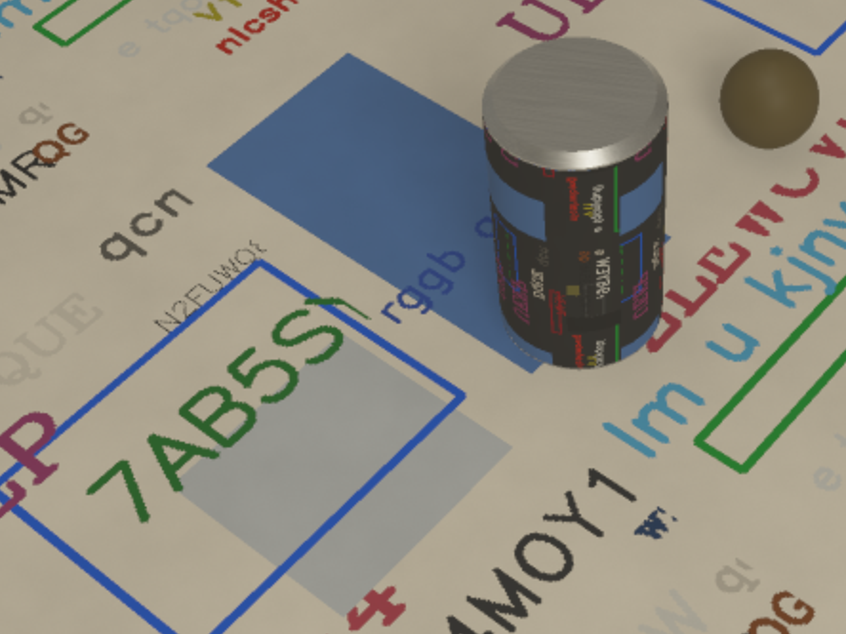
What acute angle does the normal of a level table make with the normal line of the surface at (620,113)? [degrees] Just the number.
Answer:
0
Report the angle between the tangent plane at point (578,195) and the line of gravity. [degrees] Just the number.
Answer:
0
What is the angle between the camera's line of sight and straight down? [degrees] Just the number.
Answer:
39
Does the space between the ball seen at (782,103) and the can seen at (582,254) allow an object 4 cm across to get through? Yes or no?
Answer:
Yes.
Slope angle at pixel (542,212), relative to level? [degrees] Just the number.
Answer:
90
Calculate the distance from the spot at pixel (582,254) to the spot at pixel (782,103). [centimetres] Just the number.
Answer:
15
